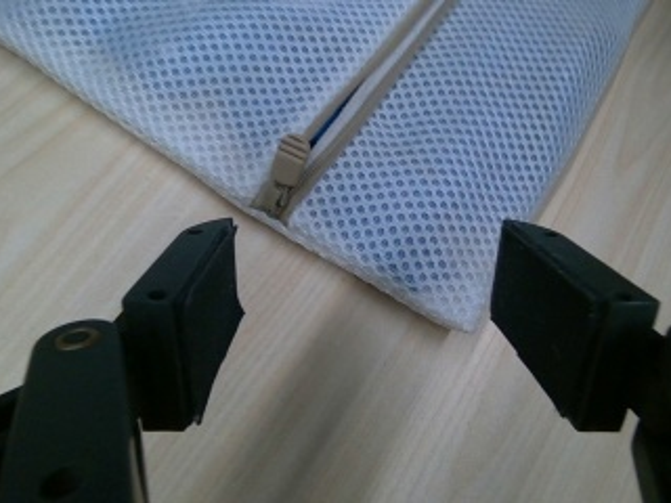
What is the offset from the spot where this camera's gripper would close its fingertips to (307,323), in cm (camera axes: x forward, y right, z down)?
(4.5, -2.0, 2.3)

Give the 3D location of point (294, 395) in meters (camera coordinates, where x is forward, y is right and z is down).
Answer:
(0.148, -0.013, 0.047)

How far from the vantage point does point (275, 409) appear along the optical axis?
14.6cm

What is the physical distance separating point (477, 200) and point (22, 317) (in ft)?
0.52

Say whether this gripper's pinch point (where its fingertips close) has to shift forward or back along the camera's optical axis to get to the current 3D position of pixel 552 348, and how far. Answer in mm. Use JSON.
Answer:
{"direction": "back", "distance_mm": 29}

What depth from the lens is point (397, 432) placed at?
14.8 centimetres

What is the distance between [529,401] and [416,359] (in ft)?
0.14

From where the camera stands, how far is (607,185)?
19.2cm

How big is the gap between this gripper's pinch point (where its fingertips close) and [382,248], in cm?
4.5

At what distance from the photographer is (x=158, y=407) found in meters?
0.08

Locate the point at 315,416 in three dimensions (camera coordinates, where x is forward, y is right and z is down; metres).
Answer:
(0.146, -0.006, 0.053)

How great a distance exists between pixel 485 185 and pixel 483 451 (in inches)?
3.63

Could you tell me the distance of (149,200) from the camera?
0.17 m

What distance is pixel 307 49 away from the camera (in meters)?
0.18

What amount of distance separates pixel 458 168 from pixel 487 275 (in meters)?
0.04

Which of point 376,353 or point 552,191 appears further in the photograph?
point 552,191

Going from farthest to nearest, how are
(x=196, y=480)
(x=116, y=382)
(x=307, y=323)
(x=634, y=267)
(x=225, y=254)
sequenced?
(x=634, y=267) > (x=307, y=323) > (x=196, y=480) > (x=225, y=254) > (x=116, y=382)

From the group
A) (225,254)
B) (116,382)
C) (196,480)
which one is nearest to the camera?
(116,382)

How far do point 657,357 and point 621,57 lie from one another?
199 millimetres

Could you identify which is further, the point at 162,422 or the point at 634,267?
the point at 634,267

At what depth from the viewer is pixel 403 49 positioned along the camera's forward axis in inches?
7.20

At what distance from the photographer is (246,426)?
14.3 cm

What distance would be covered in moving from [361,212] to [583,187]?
0.10 meters

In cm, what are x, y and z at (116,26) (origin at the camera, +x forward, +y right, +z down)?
(17.7, -8.6, -8.8)

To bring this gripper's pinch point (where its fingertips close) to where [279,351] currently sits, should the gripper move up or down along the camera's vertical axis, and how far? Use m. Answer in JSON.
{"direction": "down", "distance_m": 0.031}

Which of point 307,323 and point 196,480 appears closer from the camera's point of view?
point 196,480

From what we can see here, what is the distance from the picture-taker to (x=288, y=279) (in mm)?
161
